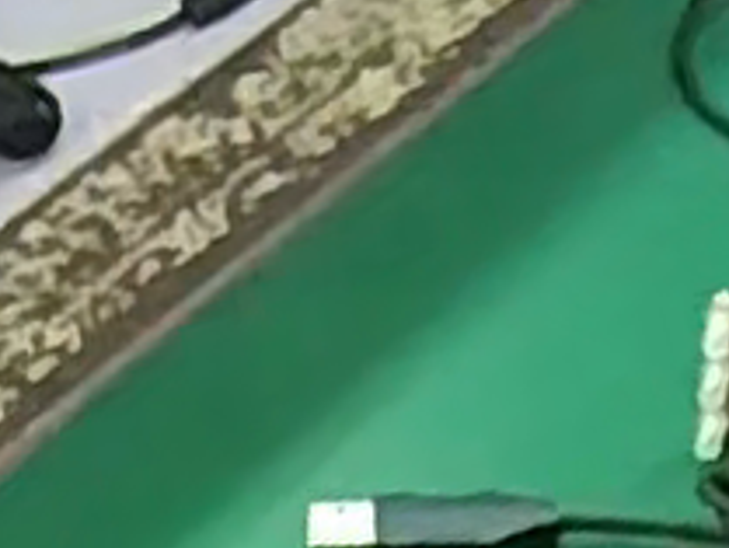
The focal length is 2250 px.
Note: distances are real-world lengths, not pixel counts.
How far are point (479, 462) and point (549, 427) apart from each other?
1.6 cm

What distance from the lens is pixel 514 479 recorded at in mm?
443

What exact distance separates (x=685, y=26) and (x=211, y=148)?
116 mm

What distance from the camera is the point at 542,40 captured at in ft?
1.757

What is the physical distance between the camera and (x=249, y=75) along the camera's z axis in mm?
536

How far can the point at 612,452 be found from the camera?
44.6 centimetres

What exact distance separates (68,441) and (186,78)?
0.374 feet

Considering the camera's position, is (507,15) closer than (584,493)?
No

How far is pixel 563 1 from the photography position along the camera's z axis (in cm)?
54.9

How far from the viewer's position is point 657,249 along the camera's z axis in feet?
1.595

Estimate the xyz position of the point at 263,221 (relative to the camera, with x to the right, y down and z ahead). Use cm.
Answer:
(-2.3, -1.2, 50.1)

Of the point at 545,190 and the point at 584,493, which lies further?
the point at 545,190

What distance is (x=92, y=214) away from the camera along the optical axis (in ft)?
1.658

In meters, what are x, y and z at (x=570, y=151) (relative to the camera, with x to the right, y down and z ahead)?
(0.046, -0.027, 0.510)

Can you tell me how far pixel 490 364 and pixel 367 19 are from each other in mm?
118

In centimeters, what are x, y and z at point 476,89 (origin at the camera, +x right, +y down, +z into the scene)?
(2.6, -4.3, 52.8)

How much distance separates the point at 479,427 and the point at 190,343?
0.066 m

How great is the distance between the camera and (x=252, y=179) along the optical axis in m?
0.511

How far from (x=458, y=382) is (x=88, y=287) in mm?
85

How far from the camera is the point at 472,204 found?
0.500 meters
